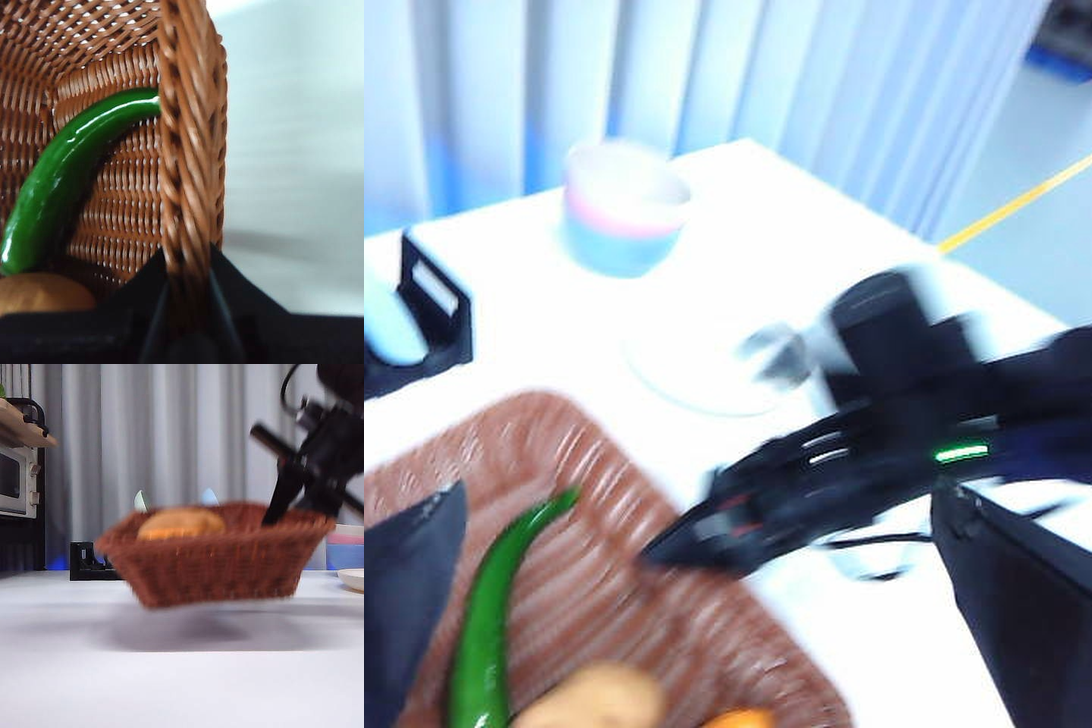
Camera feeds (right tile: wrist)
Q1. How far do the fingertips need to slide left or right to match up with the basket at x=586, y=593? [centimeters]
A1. 1.5 cm left, more or less.

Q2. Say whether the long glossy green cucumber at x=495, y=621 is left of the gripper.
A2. yep

